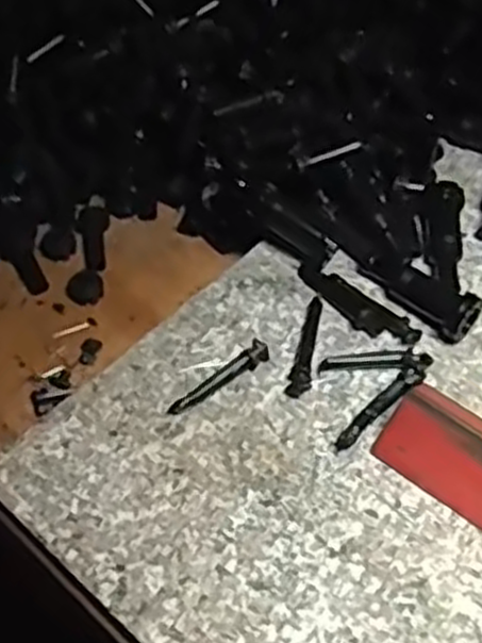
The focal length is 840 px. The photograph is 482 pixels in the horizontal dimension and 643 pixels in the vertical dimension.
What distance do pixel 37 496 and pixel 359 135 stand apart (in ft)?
0.88

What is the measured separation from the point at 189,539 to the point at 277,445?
63 millimetres

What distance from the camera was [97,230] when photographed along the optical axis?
0.51 meters

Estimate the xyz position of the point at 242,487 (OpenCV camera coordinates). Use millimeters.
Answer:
(0, 76, 381)

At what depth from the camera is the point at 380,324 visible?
43.5cm

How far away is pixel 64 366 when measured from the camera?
44.9 cm

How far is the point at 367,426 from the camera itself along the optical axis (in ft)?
1.31

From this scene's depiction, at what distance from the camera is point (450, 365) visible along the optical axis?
42.7 centimetres

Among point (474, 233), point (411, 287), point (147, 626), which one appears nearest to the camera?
point (147, 626)

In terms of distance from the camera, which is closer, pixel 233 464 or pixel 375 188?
pixel 233 464

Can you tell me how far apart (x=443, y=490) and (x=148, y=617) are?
145 mm

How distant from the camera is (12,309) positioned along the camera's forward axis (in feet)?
1.56

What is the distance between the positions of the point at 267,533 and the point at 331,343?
11.0 cm

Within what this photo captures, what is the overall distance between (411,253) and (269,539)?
0.606ft

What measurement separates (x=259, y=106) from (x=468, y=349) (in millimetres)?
181

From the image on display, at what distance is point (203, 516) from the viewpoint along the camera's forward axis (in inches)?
14.62

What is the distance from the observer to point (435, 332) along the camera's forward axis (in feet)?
1.44

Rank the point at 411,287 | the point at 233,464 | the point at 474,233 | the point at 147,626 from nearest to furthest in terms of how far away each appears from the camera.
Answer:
the point at 147,626 < the point at 233,464 < the point at 411,287 < the point at 474,233

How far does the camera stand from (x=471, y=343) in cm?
43.6

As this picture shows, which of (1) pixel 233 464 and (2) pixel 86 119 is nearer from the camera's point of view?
(1) pixel 233 464

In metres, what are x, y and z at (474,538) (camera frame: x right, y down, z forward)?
(0.104, 0.097, 0.371)

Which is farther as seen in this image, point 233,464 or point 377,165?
point 377,165

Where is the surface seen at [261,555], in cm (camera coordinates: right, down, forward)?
(0.9, 10.3, 36.1)
